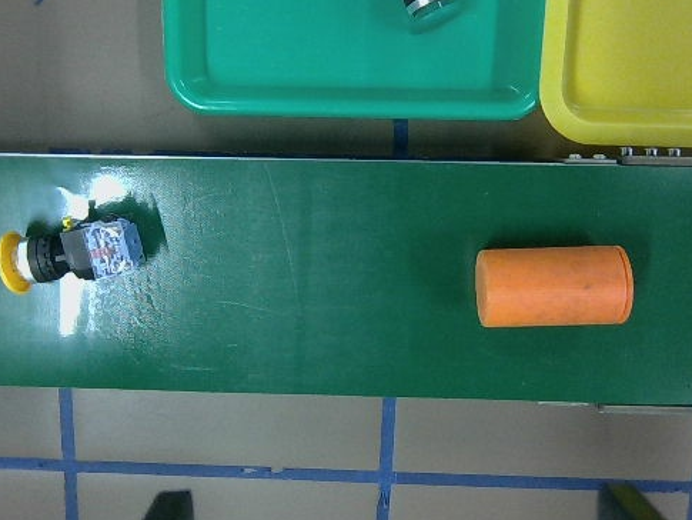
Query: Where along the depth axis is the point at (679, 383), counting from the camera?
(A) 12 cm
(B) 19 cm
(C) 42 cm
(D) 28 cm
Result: C
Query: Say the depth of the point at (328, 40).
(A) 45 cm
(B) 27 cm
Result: A
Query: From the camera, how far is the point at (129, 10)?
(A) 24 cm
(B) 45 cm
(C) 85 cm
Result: B
